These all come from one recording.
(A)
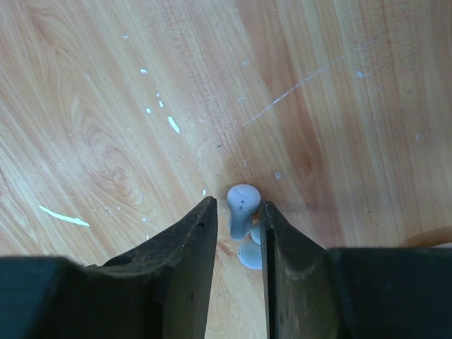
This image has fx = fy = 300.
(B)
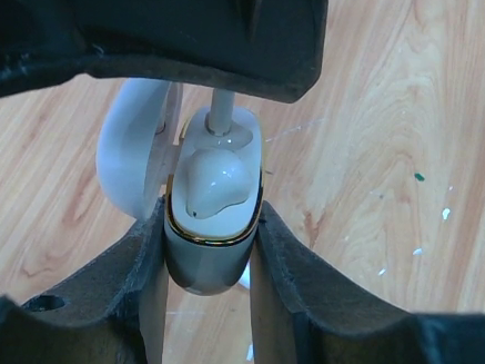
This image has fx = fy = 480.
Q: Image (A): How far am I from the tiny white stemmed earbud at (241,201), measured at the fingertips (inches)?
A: Roughly 0.1 inches.
